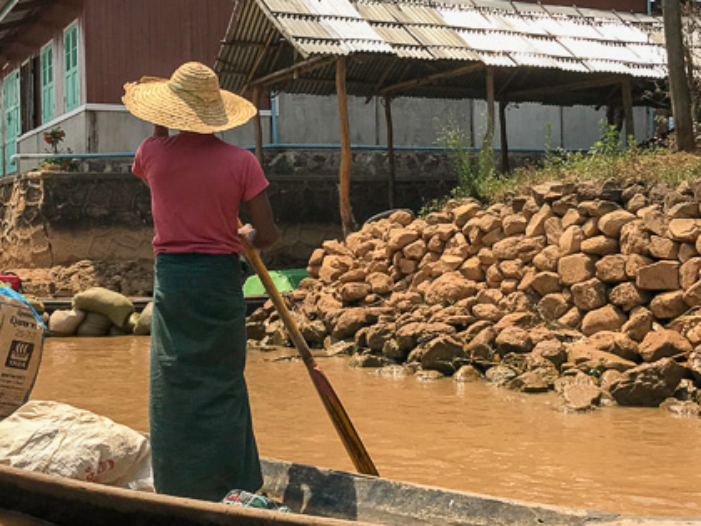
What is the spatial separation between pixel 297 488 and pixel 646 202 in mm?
5591

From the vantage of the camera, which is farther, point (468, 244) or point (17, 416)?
point (468, 244)

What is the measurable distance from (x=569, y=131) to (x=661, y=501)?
13.5 m

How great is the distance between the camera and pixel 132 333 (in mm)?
12784

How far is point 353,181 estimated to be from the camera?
50.5 ft

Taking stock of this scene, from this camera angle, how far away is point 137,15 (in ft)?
52.2

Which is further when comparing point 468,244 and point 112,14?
point 112,14

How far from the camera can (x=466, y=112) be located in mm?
16939

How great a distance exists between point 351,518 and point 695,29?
11390 millimetres

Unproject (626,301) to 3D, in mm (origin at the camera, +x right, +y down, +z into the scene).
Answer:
(2268, 314, 8388)

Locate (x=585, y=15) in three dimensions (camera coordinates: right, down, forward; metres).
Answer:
(3.54, -3.74, 15.29)

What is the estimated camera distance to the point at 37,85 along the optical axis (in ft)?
63.9

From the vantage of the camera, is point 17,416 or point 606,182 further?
point 606,182

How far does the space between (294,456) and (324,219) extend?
9739 mm

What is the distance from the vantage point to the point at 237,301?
4164 mm

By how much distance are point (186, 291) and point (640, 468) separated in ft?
9.42

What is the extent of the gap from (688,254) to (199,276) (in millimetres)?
5227

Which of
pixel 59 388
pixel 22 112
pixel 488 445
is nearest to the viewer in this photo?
pixel 488 445

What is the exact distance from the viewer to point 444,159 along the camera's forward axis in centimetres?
1654

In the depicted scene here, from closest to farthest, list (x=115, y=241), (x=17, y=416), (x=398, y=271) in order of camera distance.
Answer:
(x=17, y=416) < (x=398, y=271) < (x=115, y=241)

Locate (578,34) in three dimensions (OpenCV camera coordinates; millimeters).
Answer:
(3148, -3167, 13999)

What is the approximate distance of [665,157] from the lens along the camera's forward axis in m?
10.6

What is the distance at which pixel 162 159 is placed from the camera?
4116mm
